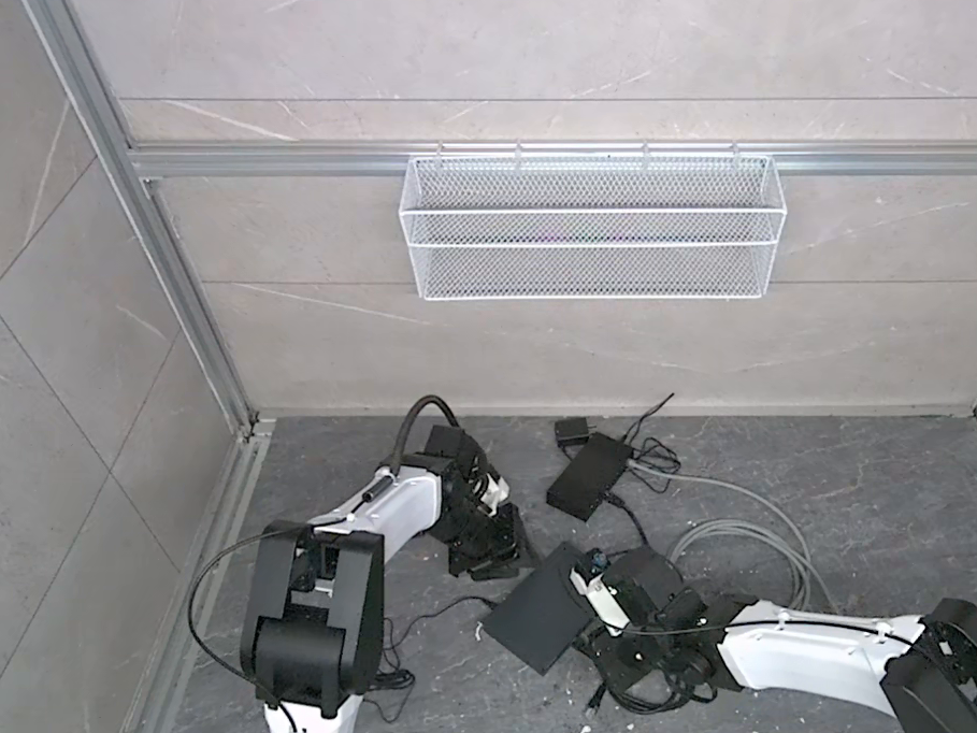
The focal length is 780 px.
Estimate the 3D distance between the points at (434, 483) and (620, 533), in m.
0.378
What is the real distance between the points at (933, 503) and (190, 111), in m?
1.091
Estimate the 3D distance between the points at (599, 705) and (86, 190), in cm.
83.5
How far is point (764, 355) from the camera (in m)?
1.194
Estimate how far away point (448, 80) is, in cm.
88.2
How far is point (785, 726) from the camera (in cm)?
91.1
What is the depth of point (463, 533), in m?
0.905
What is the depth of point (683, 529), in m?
1.087
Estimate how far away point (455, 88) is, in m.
0.890
